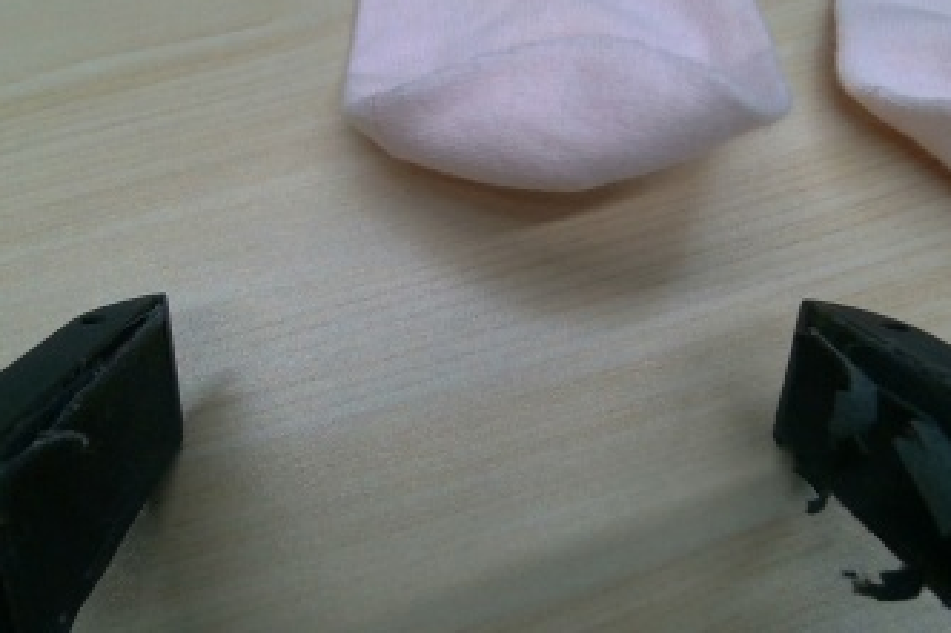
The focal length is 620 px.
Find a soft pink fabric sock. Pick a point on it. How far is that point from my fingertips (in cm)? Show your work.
Where the fingertips would meet: at (474, 330), depth ≈ 11.4 cm
Soft pink fabric sock: at (562, 67), depth ≈ 9.3 cm
Forward = object depth − fingertip depth = 9.3 − 11.4 = -2.1 cm
Right of the fingertips ≈ 1.2 cm
Down from the fingertips ≈ -4.1 cm
Total distance = √(forward² + right² + down²) = √((-2.1)² + 1.2² + (-4.1)²) = 4.8 cm
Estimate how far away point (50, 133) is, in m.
0.12
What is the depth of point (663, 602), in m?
0.09
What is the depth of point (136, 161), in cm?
12.1
